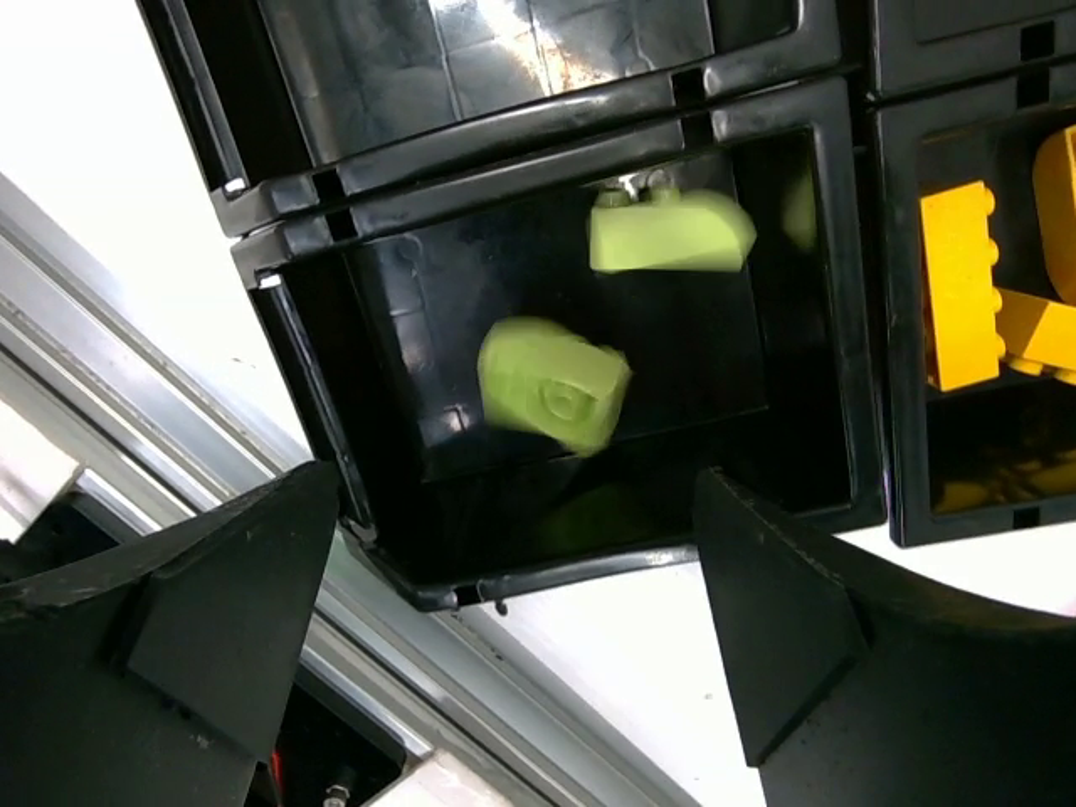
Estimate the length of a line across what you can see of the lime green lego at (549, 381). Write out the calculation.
Real size ≈ 3.7 cm
Edges: (532, 430), (567, 332)
Size in pixels = √((567 − 532)² + (430 − 332)²) = 104 px
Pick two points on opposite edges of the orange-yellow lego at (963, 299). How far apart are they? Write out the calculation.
Real size ≈ 6.2 cm
Edges: (959, 188), (967, 386)
Size in pixels = √((967 − 959)² + (386 − 188)²) = 198 px
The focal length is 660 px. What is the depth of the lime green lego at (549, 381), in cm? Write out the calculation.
Depth = focal length × real size / size in pixels = 660 × 3.7 / 104 = 23.5 cm
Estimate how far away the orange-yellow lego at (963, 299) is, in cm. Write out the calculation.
Depth = focal length × real size / size in pixels = 660 × 6.2 / 198 = 20.7 cm
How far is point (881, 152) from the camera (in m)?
0.153
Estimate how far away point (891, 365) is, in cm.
16.9
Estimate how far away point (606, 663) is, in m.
0.301
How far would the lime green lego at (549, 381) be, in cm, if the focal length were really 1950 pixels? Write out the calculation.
Depth = focal length × real size / size in pixels = 1950 × 3.7 / 104 = 69.4 cm
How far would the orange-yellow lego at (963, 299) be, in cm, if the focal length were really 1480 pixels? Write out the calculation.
Depth = focal length × real size / size in pixels = 1480 × 6.2 / 198 = 46.3 cm
